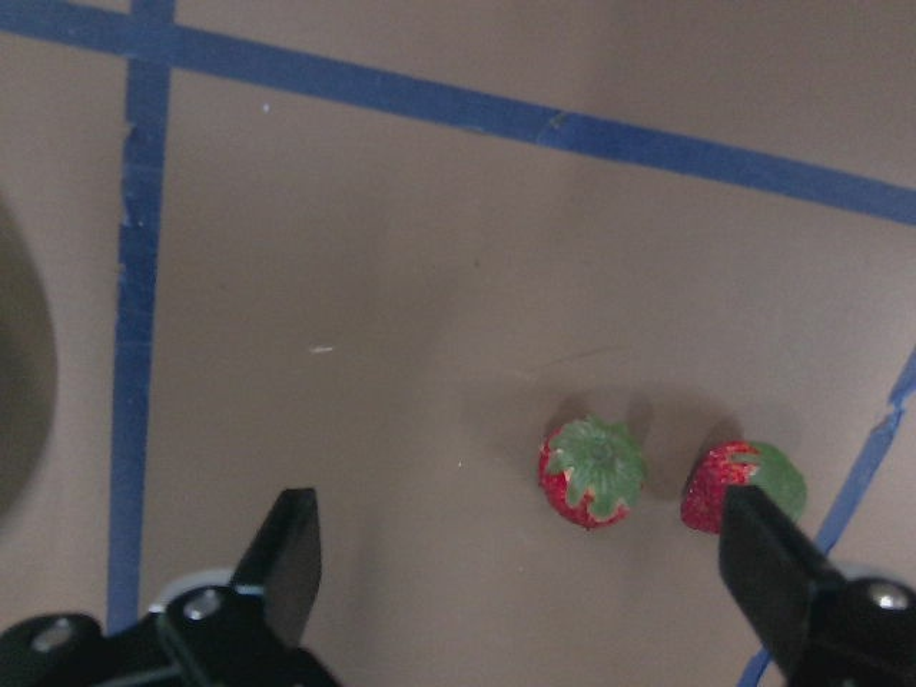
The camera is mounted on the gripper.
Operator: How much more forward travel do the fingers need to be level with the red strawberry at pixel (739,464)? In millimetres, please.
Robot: about 43mm
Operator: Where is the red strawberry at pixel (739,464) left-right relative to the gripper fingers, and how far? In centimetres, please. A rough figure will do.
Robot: right by 7cm
